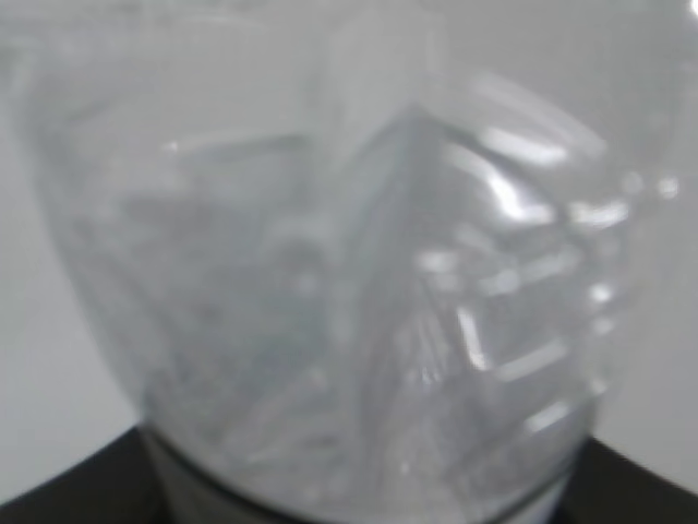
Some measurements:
The distance from the camera to the spot at pixel (4,219) is 186 millimetres.
